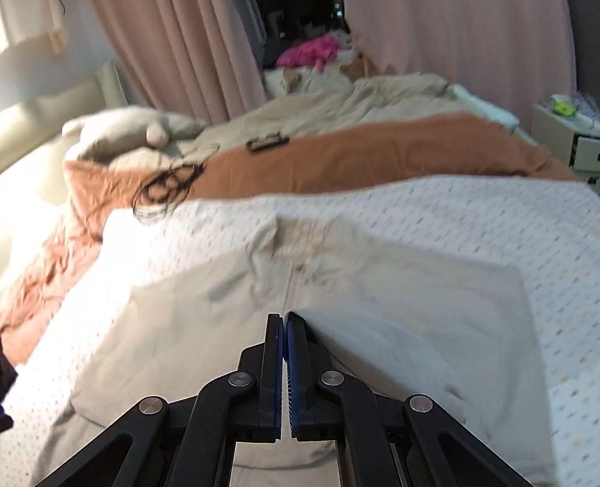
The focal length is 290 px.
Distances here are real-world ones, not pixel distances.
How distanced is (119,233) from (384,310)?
0.701 m

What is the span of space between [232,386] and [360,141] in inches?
24.19

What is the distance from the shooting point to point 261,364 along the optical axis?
88 millimetres

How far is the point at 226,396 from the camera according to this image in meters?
0.069

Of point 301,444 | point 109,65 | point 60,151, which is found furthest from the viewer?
point 109,65

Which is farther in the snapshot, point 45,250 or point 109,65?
point 109,65

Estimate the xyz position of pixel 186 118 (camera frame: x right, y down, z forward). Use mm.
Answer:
(-486, -551, 1106)

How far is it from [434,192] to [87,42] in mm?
1995

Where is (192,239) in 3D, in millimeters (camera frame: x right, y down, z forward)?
(-240, -10, 617)

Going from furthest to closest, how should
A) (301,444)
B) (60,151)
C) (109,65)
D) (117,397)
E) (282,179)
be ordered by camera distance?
1. (109,65)
2. (60,151)
3. (282,179)
4. (117,397)
5. (301,444)

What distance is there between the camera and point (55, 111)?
0.906 metres

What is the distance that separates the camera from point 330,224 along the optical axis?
19.03 inches

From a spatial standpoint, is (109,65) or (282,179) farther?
(109,65)

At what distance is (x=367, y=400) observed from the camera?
6.8 cm

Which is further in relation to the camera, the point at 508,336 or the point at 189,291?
the point at 189,291

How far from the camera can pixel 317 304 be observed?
0.394 metres

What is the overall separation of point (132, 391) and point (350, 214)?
48.7 cm

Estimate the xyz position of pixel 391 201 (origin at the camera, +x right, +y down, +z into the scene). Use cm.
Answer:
(18.0, -8.3, 53.9)

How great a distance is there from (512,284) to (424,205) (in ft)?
0.760

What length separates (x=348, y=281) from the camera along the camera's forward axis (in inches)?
16.32

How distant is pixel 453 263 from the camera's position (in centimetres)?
38.9

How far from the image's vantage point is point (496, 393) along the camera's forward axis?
0.745 feet

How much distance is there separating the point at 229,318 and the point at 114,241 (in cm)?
50.7
